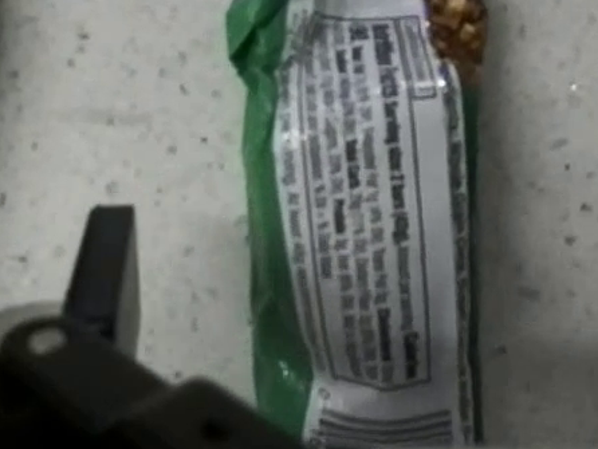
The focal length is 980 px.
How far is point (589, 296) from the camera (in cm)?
19.4
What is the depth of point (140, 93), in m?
0.192
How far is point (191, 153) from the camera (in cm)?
19.4
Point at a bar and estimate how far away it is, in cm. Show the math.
Pixel: (361, 193)
Opposite edges: (248, 210), (474, 193)
Span in pixels = √((474 - 248)² + (210 - 193)²) = 227 px
True span ≈ 3.9 cm
Distance = focal length × true span / span in pixels = 980 × 3.9 / 227 = 16.8 cm
